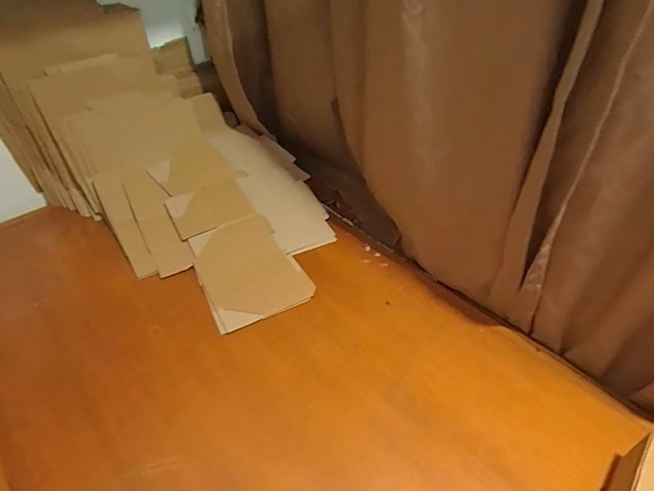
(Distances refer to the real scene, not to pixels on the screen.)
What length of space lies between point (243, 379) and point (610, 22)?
2.132 ft

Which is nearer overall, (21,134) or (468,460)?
(468,460)

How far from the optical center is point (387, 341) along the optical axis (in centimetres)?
72.8

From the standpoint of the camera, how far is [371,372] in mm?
681

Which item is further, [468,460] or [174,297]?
[174,297]

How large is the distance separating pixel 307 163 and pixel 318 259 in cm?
34.1

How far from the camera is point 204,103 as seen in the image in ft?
3.589

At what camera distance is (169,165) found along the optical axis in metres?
0.969

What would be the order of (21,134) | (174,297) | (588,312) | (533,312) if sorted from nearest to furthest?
1. (588,312)
2. (533,312)
3. (174,297)
4. (21,134)

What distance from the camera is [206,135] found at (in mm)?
1170

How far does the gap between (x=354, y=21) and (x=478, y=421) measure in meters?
0.703

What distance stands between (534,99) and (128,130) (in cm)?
97.7

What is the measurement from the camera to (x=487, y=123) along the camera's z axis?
0.584 meters

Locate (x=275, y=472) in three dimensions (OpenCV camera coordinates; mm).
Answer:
(-71, 311, 567)

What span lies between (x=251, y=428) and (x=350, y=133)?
630 millimetres

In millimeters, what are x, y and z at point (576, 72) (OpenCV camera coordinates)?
(260, -180, 431)

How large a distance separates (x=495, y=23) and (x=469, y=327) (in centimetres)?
49.2

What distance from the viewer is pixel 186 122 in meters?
1.137

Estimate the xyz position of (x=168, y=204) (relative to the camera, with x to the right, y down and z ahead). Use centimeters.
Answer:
(-37.1, -9.6, 96.4)

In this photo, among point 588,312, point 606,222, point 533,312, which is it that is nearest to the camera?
point 606,222

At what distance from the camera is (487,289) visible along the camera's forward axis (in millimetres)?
728

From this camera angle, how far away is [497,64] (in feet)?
1.776

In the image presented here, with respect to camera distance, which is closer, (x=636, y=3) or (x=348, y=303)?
(x=636, y=3)
